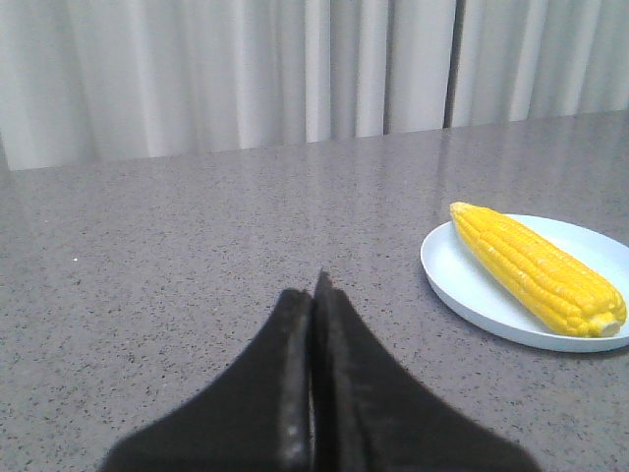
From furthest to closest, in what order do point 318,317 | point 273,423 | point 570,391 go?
point 570,391 > point 318,317 > point 273,423

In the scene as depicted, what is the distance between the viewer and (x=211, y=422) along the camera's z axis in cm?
6.4

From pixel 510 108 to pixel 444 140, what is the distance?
0.170 meters

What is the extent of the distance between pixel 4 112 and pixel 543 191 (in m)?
0.695

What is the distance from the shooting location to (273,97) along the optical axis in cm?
75.4

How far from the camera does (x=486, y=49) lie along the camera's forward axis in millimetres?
816

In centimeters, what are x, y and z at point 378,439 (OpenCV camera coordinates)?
(0.8, 2.9, 6.2)

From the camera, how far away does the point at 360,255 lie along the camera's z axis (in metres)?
0.454

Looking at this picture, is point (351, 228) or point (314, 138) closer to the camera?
point (351, 228)

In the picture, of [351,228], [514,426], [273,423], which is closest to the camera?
[273,423]

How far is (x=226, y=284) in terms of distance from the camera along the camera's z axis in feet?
1.352

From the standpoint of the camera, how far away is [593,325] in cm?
32.3

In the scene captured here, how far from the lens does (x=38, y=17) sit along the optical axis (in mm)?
615

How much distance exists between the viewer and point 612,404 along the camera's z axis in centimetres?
29.1

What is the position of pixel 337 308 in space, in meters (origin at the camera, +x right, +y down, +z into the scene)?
(0.005, 0.021, 0.107)

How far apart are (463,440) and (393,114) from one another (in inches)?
31.26

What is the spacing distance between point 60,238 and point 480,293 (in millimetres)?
407

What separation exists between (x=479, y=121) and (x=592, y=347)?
0.612 metres

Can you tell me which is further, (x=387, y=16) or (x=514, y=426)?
(x=387, y=16)

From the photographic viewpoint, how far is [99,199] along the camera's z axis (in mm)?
582

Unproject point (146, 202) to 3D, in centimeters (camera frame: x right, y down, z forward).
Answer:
(-19.9, -1.4, 57.2)

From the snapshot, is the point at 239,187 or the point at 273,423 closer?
the point at 273,423

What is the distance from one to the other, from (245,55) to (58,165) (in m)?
0.307
